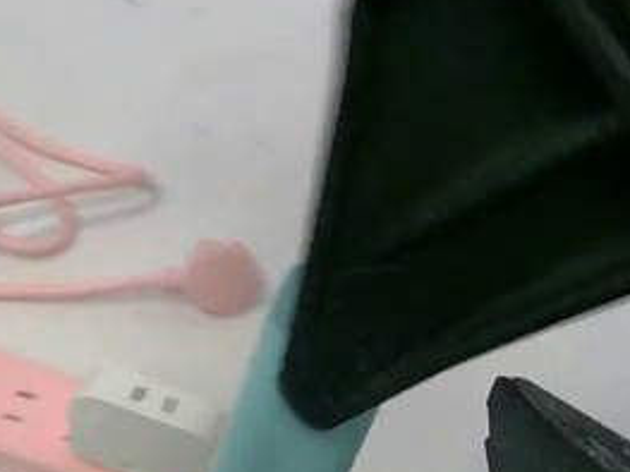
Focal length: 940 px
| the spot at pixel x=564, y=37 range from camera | 0.13 meters |
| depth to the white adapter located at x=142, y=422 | 0.35 meters |
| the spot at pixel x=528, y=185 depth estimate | 0.15 meters |
